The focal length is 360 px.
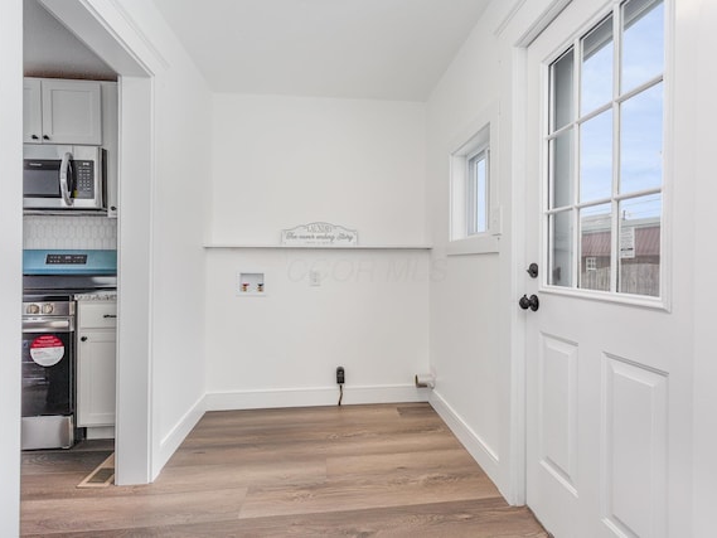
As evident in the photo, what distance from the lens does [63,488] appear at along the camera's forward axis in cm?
176

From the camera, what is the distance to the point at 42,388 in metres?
2.12

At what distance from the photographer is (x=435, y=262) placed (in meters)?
2.67

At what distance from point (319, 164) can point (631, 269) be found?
2.22 meters

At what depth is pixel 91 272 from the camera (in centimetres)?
229

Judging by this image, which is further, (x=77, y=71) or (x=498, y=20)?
(x=77, y=71)

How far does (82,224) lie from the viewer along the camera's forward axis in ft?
7.83

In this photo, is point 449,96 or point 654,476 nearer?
point 654,476

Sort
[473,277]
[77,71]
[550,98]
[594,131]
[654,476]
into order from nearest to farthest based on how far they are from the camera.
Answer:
[654,476]
[594,131]
[550,98]
[473,277]
[77,71]

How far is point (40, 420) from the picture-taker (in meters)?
2.12

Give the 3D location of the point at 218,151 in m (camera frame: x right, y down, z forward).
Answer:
(-1.05, -0.88, 2.72)

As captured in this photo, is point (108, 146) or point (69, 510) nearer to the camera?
point (69, 510)

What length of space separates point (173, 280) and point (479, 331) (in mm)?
1730

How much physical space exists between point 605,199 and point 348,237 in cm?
186

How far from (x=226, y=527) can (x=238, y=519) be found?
0.18 feet

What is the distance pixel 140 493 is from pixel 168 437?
1.03 ft

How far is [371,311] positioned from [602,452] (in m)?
1.83

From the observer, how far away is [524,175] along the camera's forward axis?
1.54 metres

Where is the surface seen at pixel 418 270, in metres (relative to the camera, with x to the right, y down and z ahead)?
(0.48, 0.01, 2.82)

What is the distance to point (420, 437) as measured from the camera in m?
2.20

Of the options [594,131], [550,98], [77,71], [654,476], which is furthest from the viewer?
[77,71]

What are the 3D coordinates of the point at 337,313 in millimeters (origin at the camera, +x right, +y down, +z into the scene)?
(-163, 343, 2778)

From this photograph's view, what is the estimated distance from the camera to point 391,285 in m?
2.81
